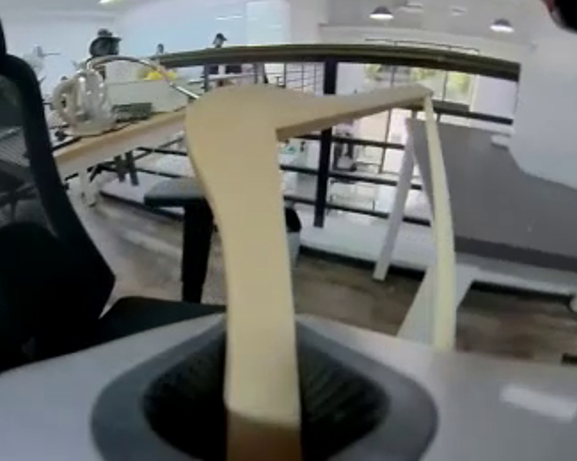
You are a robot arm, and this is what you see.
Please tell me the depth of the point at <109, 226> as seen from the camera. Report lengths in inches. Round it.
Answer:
60in, roughly.
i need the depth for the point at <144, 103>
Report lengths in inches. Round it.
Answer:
Depth: 35in.
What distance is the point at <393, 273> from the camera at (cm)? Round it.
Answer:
It's roughly 133cm from the lens.
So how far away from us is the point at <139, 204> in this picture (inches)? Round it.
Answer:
Looks like 65in.
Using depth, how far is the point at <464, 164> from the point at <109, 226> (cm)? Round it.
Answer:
They're about 185cm apart.
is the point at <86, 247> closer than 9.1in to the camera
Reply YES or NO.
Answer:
NO.
